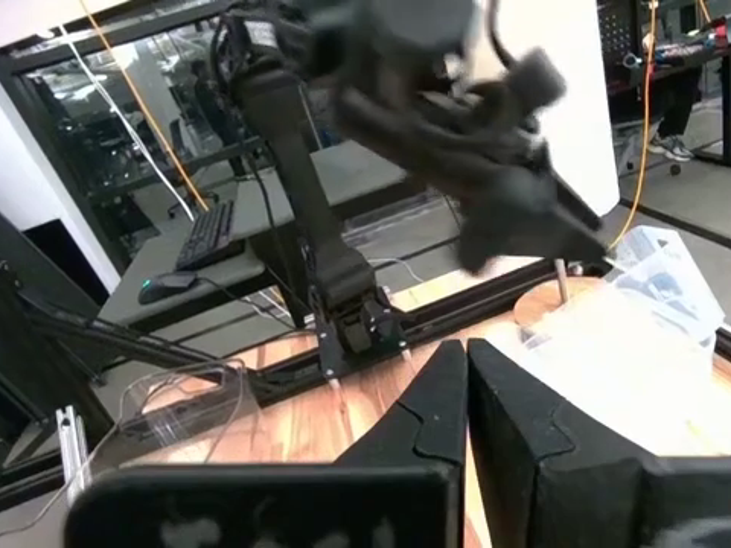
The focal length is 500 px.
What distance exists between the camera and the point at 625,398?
490 mm

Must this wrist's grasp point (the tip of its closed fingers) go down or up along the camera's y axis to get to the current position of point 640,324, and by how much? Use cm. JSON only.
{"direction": "down", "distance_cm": 4.6}

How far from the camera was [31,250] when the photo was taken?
3.125 meters

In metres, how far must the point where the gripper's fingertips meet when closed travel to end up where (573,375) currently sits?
0.501

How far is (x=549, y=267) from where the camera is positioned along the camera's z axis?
2.459 ft

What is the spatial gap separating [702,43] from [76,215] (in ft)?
12.713

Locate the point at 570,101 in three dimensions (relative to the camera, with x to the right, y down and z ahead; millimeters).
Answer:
(200, -169, 455)

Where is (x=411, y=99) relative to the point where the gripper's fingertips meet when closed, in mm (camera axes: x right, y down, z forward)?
(7, -129, 200)

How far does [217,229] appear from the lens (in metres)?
1.288

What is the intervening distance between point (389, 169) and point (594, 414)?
2.532ft

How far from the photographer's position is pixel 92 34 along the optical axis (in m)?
3.355

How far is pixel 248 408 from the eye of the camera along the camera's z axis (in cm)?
70.8

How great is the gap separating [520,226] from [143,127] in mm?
3821

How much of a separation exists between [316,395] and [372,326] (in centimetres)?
12.2

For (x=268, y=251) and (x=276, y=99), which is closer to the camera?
(x=276, y=99)

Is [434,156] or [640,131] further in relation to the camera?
[640,131]

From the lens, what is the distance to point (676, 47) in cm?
232.4

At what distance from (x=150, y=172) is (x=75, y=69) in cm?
76.4

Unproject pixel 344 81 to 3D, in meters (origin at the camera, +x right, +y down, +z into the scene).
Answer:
(-0.013, -0.128, 0.328)

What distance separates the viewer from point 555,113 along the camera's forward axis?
456mm

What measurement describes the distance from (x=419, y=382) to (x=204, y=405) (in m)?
0.718

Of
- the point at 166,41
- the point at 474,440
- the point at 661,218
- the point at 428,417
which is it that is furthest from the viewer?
the point at 166,41

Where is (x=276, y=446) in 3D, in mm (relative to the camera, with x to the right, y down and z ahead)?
(-109, 215, 624)

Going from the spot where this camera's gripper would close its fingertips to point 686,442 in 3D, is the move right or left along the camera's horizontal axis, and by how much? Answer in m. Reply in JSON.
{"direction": "right", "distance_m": 0.275}

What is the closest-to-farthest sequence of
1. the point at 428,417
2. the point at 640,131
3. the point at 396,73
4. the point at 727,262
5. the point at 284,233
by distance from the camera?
1. the point at 428,417
2. the point at 396,73
3. the point at 284,233
4. the point at 727,262
5. the point at 640,131

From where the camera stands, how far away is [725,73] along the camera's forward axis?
8.449 ft

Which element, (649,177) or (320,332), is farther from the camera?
(649,177)
